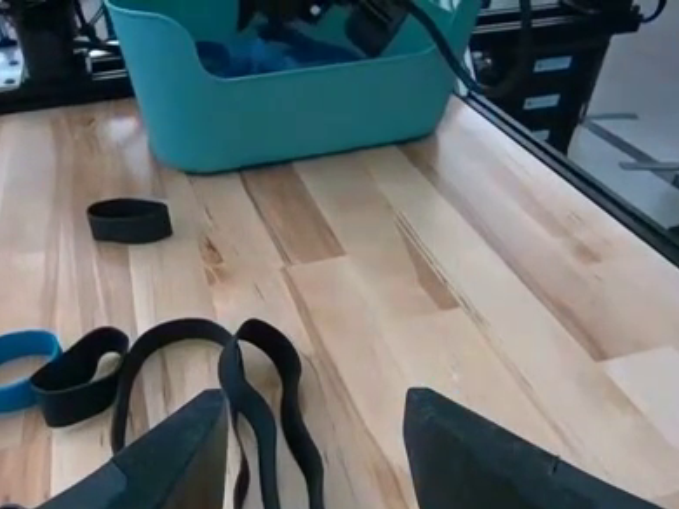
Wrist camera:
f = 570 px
Would a 20 cm advance along the gripper axis move the fingertips beyond the level of the teal basket at (227, 122)? Answer in JSON.
Answer: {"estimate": false}
Is the gripper located left or right of the teal basket at (227, 122) in the camera view? Answer in JSON.
Answer: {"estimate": "right"}
